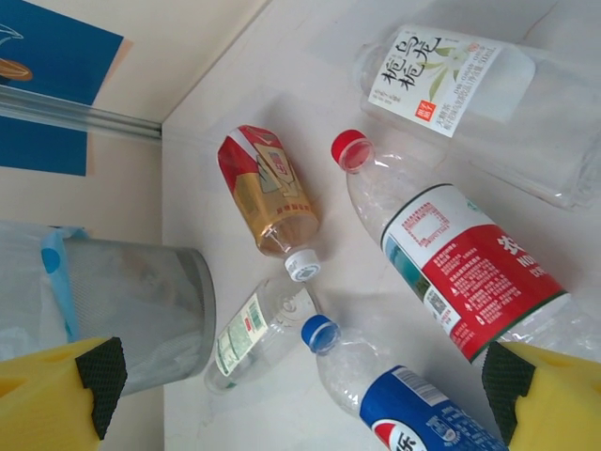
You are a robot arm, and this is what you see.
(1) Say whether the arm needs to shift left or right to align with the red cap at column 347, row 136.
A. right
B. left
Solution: A.
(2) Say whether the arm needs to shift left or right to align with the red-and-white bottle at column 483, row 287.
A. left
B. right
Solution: B.
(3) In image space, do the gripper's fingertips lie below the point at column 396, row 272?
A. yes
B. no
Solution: A.
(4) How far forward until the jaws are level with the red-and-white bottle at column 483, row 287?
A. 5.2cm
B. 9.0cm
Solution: B.
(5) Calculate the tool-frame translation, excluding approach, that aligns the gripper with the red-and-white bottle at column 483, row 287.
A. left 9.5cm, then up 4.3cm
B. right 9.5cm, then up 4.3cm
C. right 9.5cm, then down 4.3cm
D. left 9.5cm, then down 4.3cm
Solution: C.
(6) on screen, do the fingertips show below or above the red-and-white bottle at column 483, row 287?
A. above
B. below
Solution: B.
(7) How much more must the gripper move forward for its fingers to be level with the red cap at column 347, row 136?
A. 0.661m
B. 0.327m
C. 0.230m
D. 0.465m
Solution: C.
